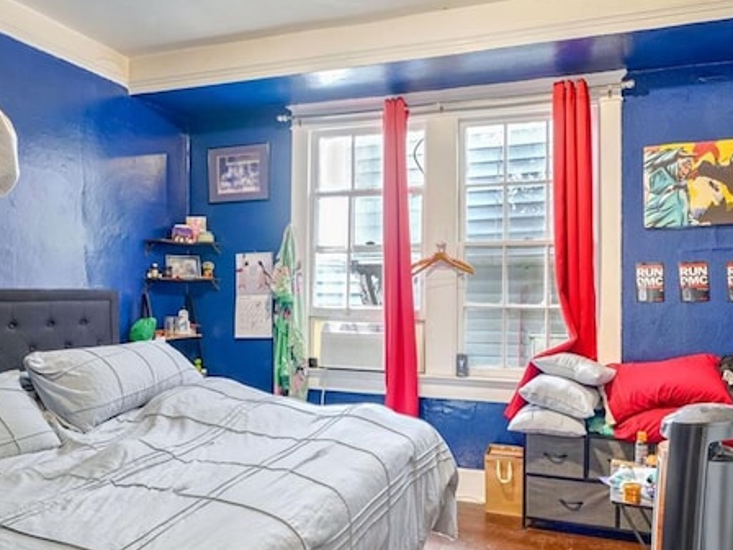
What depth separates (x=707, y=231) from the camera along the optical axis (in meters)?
2.88

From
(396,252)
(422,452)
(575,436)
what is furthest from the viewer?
(396,252)

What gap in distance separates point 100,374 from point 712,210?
10.3 feet

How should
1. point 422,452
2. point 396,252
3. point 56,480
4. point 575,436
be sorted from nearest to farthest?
point 56,480 → point 422,452 → point 575,436 → point 396,252

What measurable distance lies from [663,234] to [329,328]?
7.09 ft

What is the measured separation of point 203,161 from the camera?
4212 mm

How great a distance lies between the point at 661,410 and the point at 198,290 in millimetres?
3097

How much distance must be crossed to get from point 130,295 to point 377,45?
2146 millimetres

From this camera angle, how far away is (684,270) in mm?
2919

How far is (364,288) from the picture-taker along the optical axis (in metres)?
3.76

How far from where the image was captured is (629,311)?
3.05 m

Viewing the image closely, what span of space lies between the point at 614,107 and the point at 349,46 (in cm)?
152

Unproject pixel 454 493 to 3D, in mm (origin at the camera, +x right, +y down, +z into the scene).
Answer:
(399, 986, 2487)

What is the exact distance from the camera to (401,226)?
3.45 metres

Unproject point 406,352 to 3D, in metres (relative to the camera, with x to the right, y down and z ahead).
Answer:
(0.25, 0.47, 3.41)

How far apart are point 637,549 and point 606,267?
1.47 m

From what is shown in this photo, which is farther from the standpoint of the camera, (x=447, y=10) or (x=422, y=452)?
(x=447, y=10)

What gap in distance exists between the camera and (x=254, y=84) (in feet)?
11.4

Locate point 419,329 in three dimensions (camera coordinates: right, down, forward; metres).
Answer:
(0.35, 0.35, 3.55)

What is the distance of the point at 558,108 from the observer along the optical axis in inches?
122

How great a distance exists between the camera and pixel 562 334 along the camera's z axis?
323 centimetres

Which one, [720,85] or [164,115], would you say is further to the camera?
[164,115]

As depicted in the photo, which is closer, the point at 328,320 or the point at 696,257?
the point at 696,257
